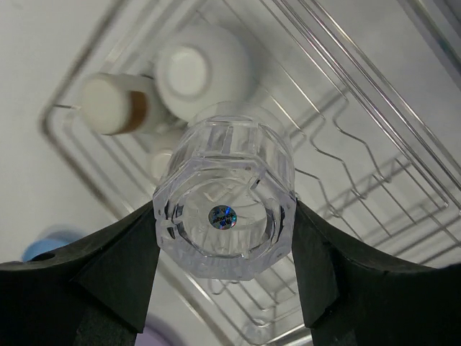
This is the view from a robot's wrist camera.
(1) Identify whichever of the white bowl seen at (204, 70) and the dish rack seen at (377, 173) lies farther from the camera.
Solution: dish rack
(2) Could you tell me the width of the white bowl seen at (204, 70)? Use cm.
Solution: 10.7
